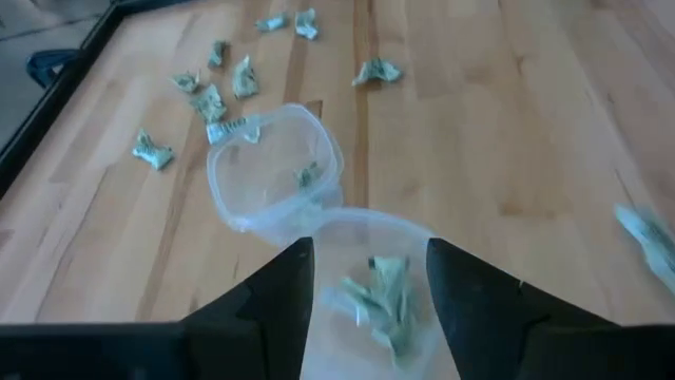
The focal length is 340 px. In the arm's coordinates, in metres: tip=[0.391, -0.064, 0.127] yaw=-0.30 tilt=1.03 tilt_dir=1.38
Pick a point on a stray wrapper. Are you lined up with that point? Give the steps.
Stray wrapper: at (158, 154)
Where the gripper would land if lowered straight down: (394, 339)
Gap right in the picture: about -0.209 m
Gap up in the picture: about 0.181 m
Picture right, in the arm's axes = (cos(yaw), sin(yaw)) = (cos(-0.30), sin(-0.30)) = (0.955, -0.296)
Picture up, in the arm's axes = (-sin(yaw), cos(yaw)) = (0.296, 0.955)
Move = gap right * picture right + gap up * picture up = -0.209 * (0.955, -0.296) + 0.181 * (0.296, 0.955) = (-0.146, 0.235) m
Target = tip + move = (0.391, -0.064) + (-0.146, 0.235) = (0.245, 0.171) m
Length of the move = sqrt((-0.146)^2 + 0.235^2) = 0.277 m
Lined up (within 0.02 m)? 0.277 >= 0.02, so no
